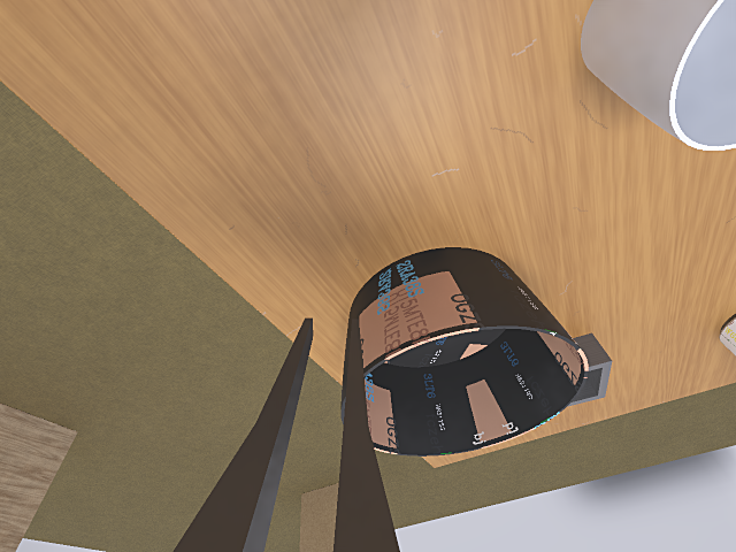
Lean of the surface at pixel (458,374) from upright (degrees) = 8
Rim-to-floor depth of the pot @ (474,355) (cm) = 6.0
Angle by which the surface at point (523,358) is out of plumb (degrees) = 7
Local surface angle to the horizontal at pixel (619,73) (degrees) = 83
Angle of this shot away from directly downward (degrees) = 42
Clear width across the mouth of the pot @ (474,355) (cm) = 12.3
